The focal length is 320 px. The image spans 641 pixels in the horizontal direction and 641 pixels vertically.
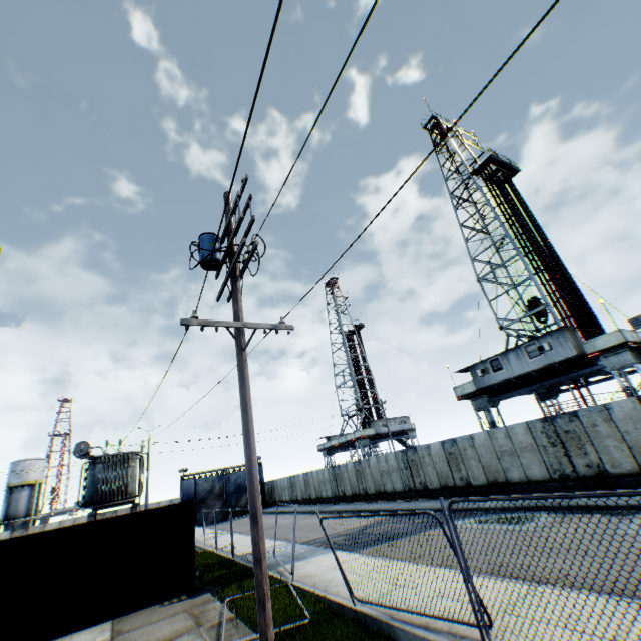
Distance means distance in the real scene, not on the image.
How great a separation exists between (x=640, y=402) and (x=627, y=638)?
1247cm

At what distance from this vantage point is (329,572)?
1072 centimetres

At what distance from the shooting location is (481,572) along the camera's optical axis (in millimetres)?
8711

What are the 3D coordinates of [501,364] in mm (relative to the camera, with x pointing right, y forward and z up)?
(12489, 22141, -3010)

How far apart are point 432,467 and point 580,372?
11.0 meters

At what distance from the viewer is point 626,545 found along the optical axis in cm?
850

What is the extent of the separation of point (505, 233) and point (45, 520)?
10795cm

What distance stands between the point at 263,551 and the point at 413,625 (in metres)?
3.85

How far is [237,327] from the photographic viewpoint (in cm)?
660

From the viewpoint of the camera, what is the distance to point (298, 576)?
36.0 feet

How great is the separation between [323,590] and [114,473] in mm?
16286

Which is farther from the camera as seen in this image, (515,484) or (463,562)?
(515,484)

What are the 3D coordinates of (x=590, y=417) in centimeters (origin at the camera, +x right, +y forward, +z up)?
(1251, 1485, -448)

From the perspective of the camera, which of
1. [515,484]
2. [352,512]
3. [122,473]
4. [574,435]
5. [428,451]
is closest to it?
[574,435]

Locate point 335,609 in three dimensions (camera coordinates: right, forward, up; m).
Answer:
(0.36, 7.90, -7.12)

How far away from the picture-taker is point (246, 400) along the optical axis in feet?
19.7

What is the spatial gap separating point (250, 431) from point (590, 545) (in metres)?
10.3

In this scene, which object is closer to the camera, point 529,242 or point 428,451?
point 428,451

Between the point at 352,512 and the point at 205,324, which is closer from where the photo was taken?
the point at 205,324

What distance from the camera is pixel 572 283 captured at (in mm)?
25312

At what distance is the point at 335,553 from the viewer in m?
7.96

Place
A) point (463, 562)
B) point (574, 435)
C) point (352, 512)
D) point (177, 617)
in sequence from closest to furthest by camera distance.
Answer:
1. point (463, 562)
2. point (177, 617)
3. point (574, 435)
4. point (352, 512)

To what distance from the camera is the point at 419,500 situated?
22.5 metres
